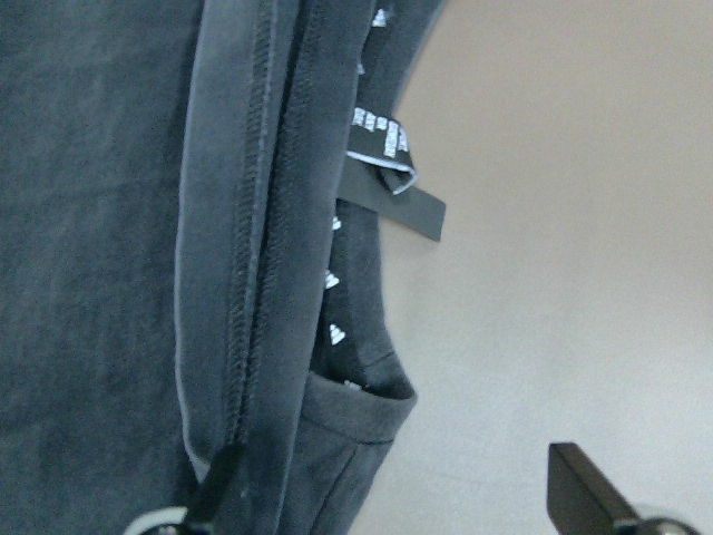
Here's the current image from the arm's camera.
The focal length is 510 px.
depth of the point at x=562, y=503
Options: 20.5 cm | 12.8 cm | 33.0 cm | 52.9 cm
12.8 cm
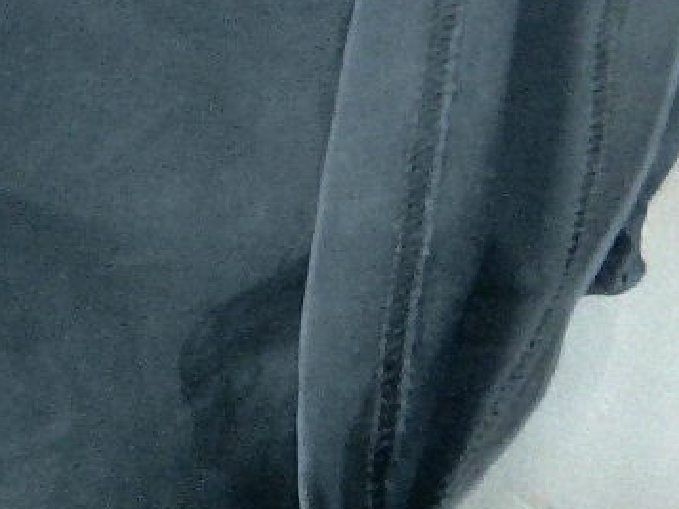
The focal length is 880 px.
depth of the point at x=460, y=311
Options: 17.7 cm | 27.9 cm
17.7 cm
